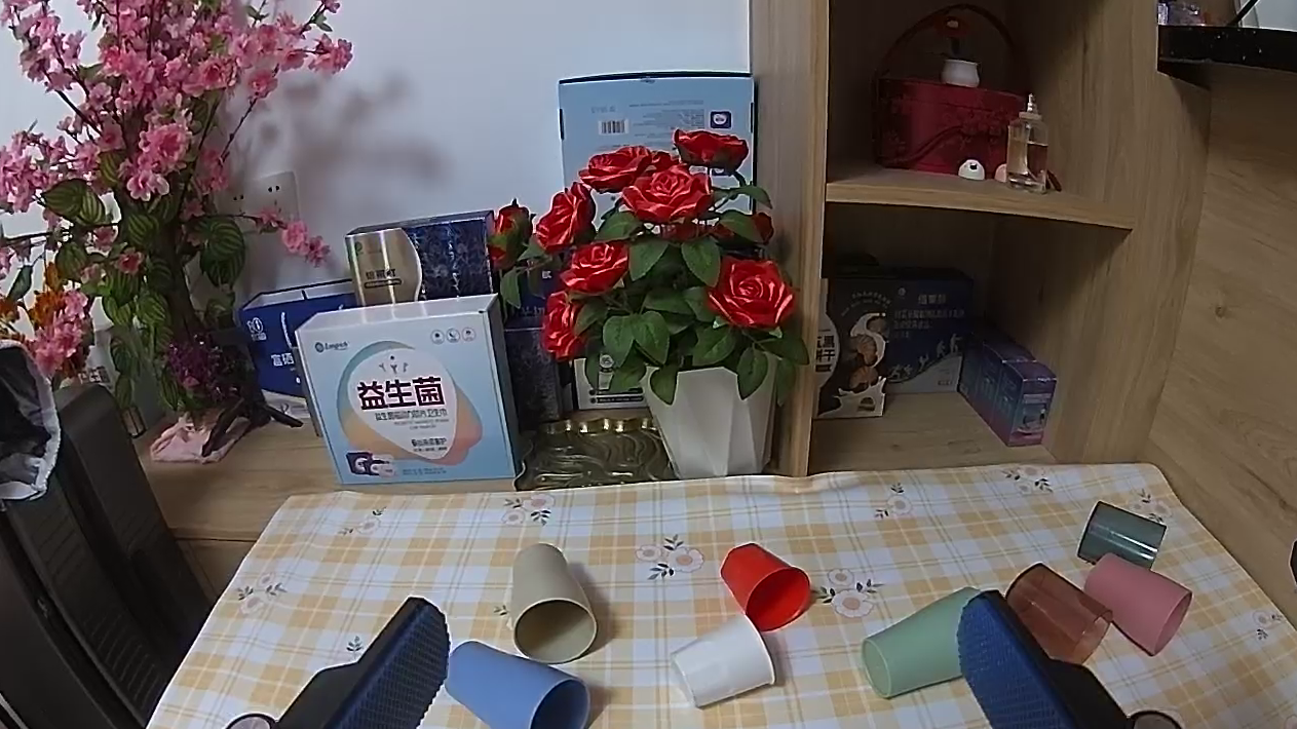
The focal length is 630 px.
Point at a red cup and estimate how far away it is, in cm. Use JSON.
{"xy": [768, 589], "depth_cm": 57.4}
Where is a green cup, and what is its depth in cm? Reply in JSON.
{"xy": [911, 655], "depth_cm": 45.1}
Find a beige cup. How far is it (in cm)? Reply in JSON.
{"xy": [551, 617], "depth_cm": 53.2}
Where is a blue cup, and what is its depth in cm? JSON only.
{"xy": [535, 705], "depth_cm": 39.4}
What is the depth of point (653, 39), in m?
0.82
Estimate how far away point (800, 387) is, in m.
0.68
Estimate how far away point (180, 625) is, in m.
0.65
